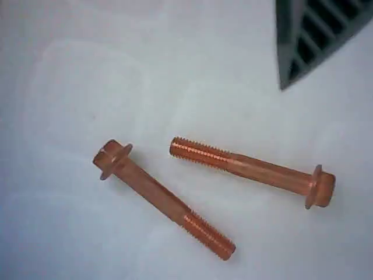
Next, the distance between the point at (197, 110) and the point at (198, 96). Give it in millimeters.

11 millimeters.

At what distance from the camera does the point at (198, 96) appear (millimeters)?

189 millimeters.

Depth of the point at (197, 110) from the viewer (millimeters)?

188 millimeters.

